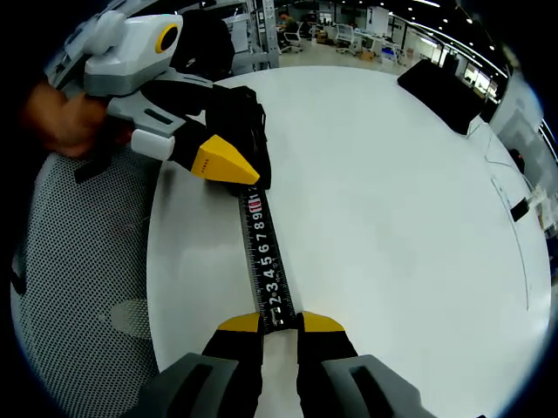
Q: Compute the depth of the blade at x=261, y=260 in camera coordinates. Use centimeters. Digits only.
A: 12.1
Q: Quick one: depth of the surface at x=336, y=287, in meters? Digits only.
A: 0.133
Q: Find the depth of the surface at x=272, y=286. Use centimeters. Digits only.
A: 11.4
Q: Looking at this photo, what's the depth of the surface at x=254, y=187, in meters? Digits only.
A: 0.156
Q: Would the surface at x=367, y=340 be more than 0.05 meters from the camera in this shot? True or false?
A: true
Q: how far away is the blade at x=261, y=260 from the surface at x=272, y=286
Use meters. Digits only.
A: 0.018
